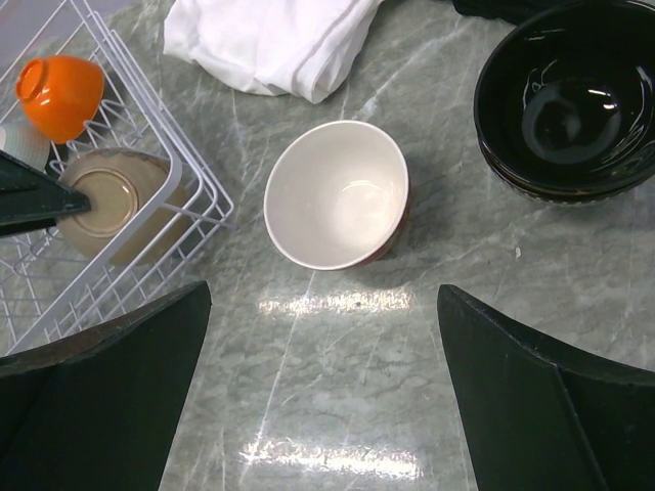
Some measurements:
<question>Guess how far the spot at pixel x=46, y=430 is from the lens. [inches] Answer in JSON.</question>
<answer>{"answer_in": 3}</answer>
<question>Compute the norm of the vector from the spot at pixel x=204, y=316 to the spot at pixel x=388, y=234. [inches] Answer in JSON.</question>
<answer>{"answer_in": 6}</answer>
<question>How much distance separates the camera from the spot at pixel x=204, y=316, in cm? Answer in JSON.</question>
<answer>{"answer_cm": 15}</answer>
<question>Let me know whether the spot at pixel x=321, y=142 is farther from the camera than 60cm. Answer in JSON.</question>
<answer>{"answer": false}</answer>
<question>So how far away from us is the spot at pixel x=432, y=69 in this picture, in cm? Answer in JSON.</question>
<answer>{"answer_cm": 36}</answer>
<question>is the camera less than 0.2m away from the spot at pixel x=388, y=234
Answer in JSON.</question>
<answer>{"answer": false}</answer>
